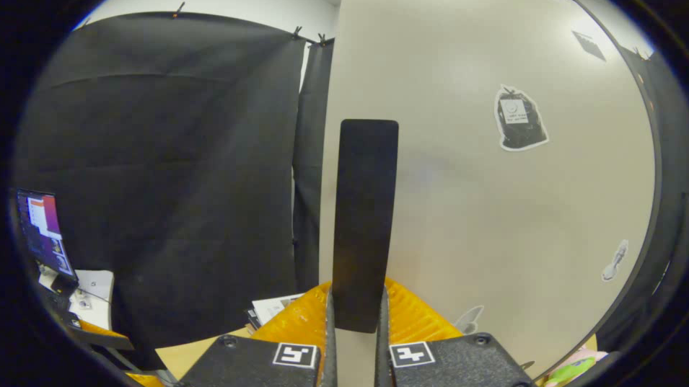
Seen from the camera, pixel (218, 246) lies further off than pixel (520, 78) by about 563 millimeters.
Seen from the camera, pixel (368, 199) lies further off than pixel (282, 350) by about 53 millimeters.
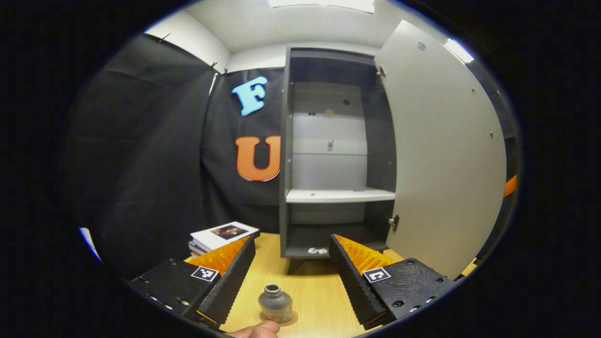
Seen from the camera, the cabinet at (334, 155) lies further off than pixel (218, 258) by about 566 millimeters.
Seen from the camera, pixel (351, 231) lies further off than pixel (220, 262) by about 454 millimeters.
